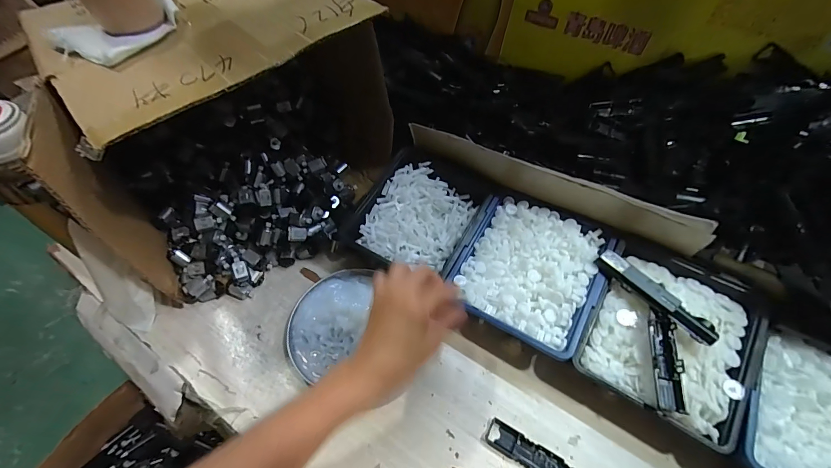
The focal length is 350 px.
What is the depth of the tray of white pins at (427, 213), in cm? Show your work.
Endpoints: (450, 162), (379, 264)
Actual size: about 16.0 cm
Size in the image = sqrt((450 - 379)^2 + (264 - 162)^2) = 124 px
Distance = focal length * actual size / size in the image = 350 * 16.0 / 124 = 45.2 cm
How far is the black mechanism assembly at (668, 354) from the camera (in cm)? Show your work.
Endpoints: (658, 309), (669, 413)
Actual size: about 9.7 cm
Size in the image = sqrt((669 - 658)^2 + (413 - 309)^2) = 105 px
Distance = focal length * actual size / size in the image = 350 * 9.7 / 105 = 32.3 cm
